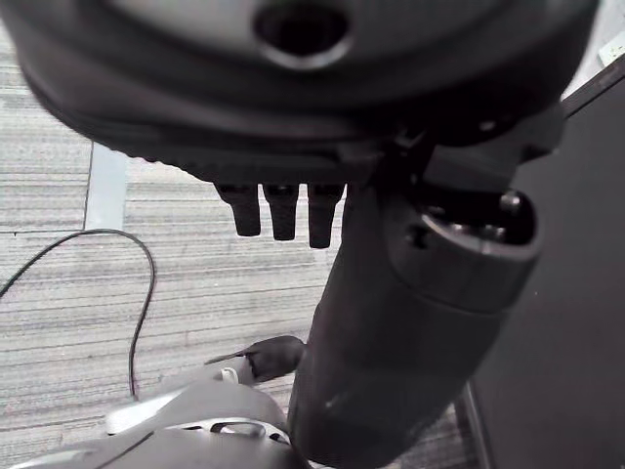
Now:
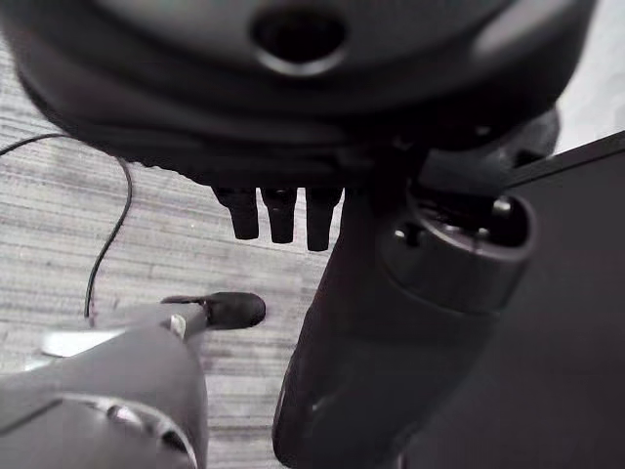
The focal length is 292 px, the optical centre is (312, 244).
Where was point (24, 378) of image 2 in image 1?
out of view
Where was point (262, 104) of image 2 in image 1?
on the gripper
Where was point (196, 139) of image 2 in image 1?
on the gripper
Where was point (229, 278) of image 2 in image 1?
moved
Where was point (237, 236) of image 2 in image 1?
moved
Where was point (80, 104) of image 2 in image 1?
on the gripper
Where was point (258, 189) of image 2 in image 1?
on the gripper
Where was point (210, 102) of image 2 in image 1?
on the gripper
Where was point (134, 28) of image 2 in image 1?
on the gripper
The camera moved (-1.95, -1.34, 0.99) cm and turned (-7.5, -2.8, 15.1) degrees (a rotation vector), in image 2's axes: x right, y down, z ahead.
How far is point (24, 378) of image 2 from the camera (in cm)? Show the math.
Match in image 1: out of view, so can't triangulate
Estimated depth: about 19.7 cm
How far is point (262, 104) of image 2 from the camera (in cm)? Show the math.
Match in image 1: it moves with the camera, so can't triangulate
Estimated depth: about 4.6 cm
